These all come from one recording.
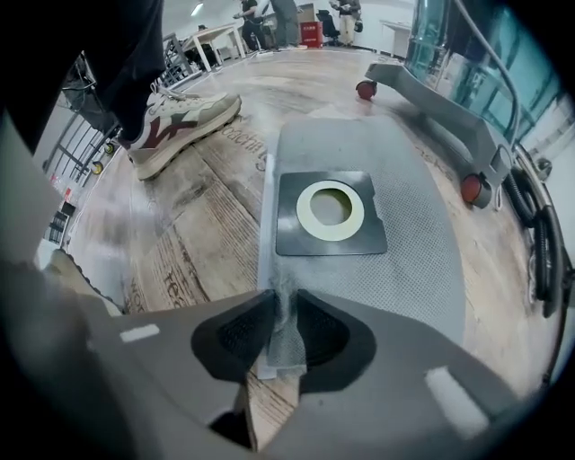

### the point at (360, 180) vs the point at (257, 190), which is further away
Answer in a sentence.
The point at (257, 190) is more distant.

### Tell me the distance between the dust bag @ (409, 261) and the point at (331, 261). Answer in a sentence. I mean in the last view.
It comes to 8.0 centimeters.

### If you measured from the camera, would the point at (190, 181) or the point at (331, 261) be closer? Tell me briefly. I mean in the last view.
the point at (331, 261)

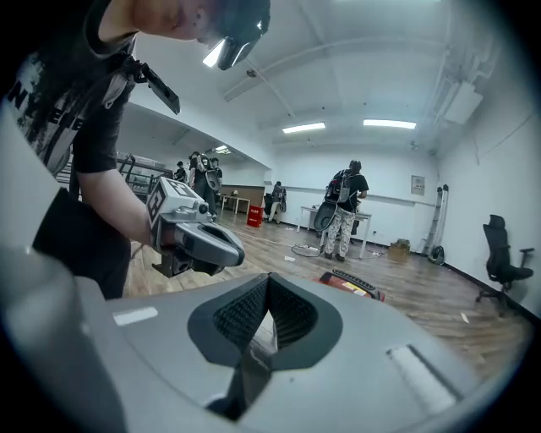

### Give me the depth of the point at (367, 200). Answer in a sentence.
Its depth is about 332.8 centimeters.

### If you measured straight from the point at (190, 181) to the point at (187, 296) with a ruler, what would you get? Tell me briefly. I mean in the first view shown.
Estimated: 16.3 centimeters.

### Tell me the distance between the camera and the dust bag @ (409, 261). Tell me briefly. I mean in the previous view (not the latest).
About 10.4 centimeters from the camera.

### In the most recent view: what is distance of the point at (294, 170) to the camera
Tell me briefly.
444.6 centimeters, roughly.

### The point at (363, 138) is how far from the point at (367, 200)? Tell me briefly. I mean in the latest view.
Approximately 189.5 centimeters.

